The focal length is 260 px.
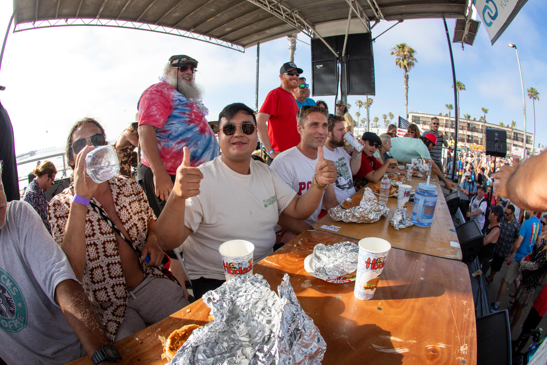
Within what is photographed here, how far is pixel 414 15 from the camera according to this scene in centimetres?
582

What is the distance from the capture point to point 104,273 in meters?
1.43

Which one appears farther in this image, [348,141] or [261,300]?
[348,141]

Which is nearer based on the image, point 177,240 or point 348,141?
point 177,240

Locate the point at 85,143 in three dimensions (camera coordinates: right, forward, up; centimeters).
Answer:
(-106, 147, 22)

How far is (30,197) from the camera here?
10.2ft

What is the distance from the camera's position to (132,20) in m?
6.21

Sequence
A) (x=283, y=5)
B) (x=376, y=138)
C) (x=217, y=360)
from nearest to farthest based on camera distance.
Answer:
(x=217, y=360) → (x=376, y=138) → (x=283, y=5)

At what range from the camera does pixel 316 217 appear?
2488 millimetres

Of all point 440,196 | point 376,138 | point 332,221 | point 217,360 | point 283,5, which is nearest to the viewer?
point 217,360

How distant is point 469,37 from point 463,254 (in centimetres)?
617

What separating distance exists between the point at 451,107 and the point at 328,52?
42.9 meters

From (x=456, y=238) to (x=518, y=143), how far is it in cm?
6564

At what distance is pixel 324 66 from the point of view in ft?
25.9

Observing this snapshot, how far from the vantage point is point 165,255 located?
73.8 inches

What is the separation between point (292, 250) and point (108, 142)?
1.37m

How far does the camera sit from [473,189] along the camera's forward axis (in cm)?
851

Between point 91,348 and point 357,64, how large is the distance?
8147mm

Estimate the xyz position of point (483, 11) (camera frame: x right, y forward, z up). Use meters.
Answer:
(3.05, 3.81, 2.49)

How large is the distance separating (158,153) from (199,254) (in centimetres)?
107

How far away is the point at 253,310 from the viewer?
73 centimetres

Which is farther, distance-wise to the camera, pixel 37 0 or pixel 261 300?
pixel 37 0

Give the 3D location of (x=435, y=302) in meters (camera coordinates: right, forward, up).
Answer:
(0.65, 1.04, -0.48)
